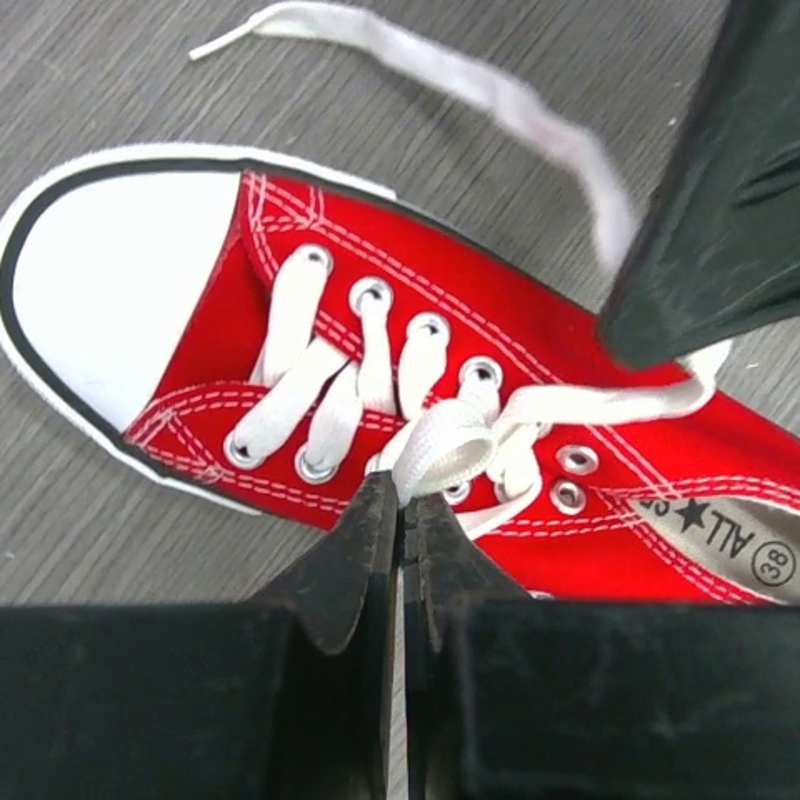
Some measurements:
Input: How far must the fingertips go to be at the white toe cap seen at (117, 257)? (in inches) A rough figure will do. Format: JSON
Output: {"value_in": 4}
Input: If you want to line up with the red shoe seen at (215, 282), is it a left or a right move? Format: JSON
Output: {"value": "left"}
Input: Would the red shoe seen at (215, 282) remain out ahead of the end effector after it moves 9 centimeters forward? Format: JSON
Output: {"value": false}
